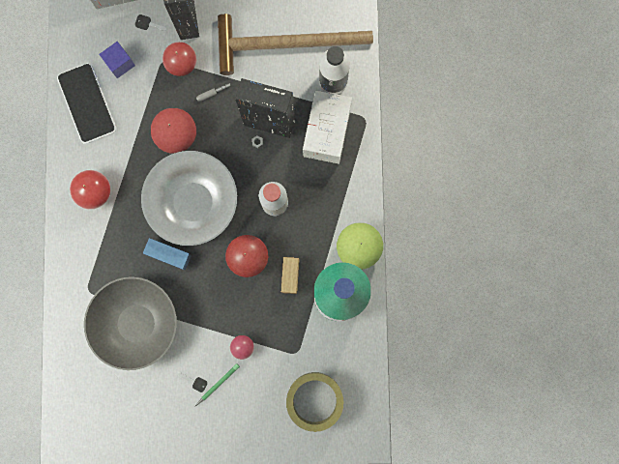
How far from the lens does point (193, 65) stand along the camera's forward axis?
1.542m

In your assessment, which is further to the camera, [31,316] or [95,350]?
[31,316]

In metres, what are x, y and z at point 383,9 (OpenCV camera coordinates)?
(0.226, -0.682, 2.567)

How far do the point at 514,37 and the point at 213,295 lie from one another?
58.34 inches

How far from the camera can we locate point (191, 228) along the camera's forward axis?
5.026 feet

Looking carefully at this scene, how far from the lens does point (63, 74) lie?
61.75 inches

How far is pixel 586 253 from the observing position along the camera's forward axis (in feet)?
8.115

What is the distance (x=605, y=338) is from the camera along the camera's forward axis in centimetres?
244.3

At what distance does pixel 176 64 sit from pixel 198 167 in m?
0.191

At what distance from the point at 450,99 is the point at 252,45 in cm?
111.0

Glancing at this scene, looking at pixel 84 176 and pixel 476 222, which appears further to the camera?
pixel 476 222

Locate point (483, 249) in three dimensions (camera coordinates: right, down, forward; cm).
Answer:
(51.2, 5.3, 247.7)

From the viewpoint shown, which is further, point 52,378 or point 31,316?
point 31,316

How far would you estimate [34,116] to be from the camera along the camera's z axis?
8.315 ft

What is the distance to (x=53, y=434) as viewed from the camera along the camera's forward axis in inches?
58.96

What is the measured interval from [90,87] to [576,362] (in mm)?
1607

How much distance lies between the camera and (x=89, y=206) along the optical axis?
149.9cm
